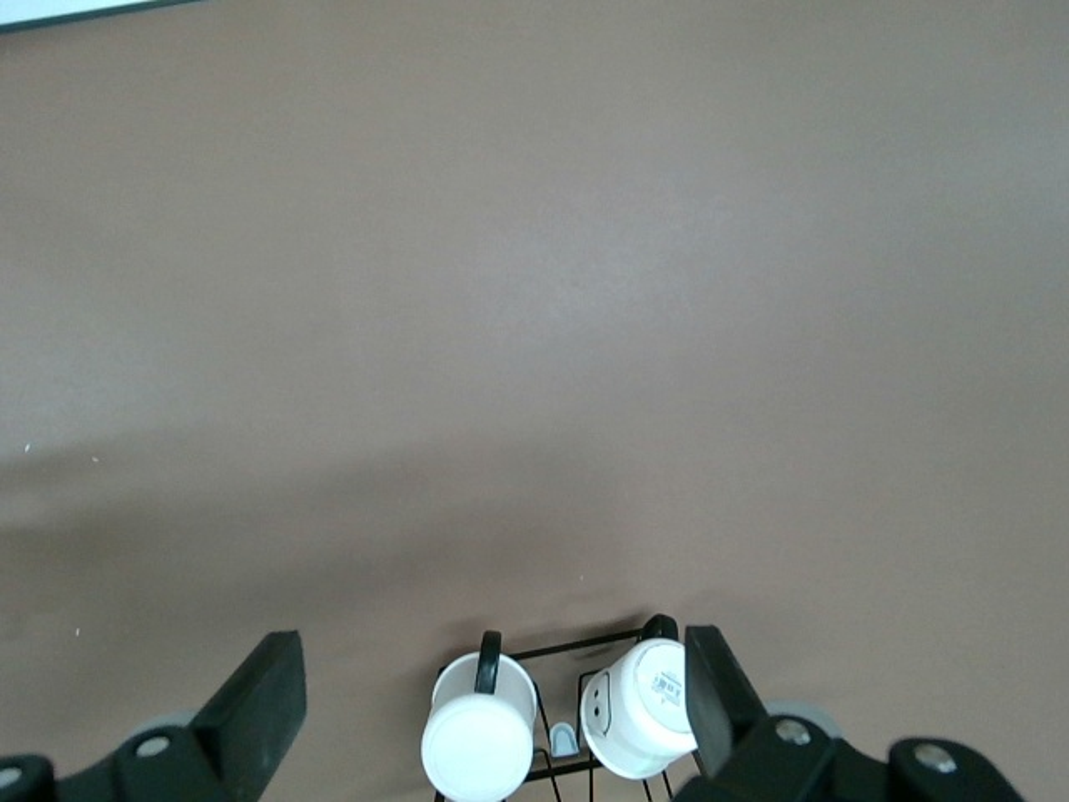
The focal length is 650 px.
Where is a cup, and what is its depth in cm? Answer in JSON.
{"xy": [476, 751], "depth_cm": 50.5}
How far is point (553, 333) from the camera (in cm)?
61.7
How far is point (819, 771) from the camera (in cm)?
9.5
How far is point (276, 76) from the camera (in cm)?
58.5
